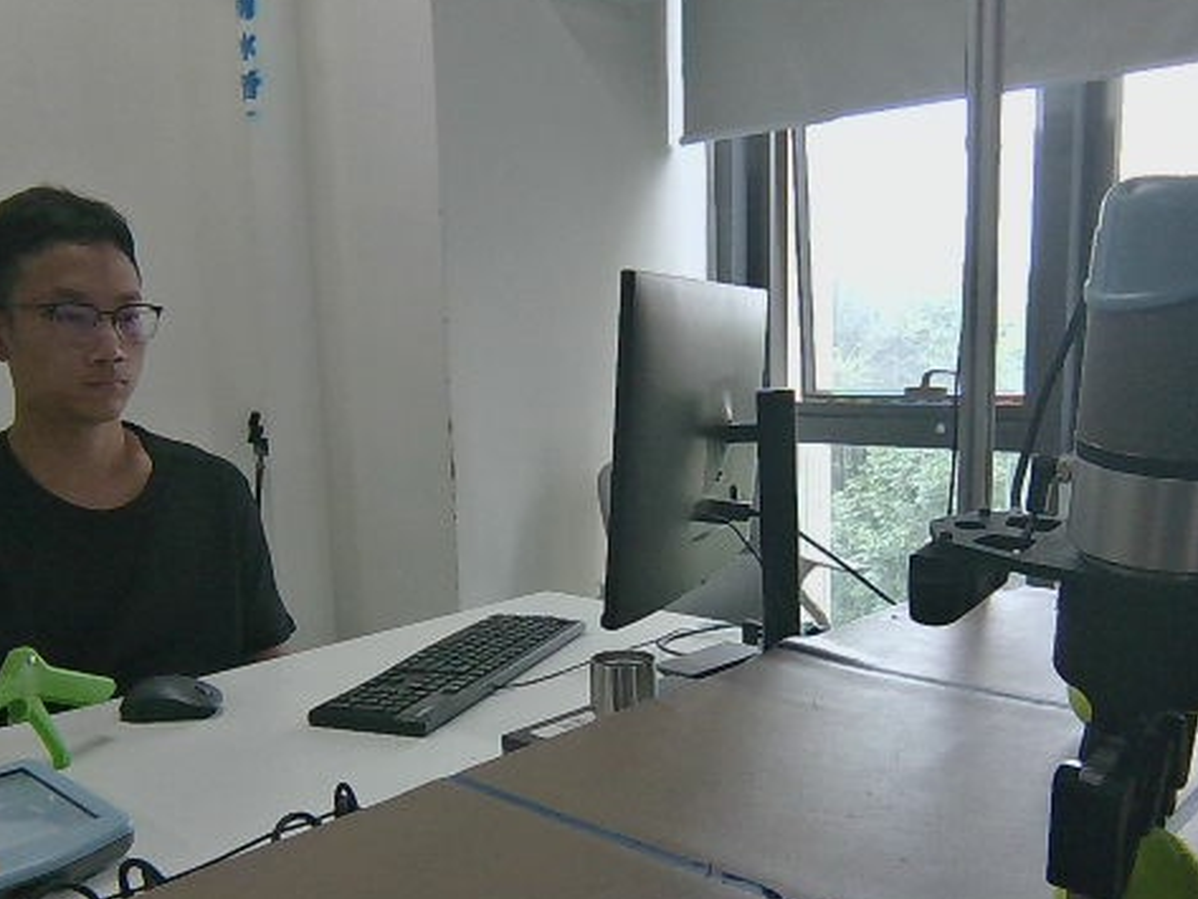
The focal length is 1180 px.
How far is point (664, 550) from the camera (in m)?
1.146
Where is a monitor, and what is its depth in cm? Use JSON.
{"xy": [692, 335], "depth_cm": 115.8}
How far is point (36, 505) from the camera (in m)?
1.401
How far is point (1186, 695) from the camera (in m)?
0.457
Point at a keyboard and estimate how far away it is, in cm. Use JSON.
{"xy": [452, 674], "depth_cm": 135.3}
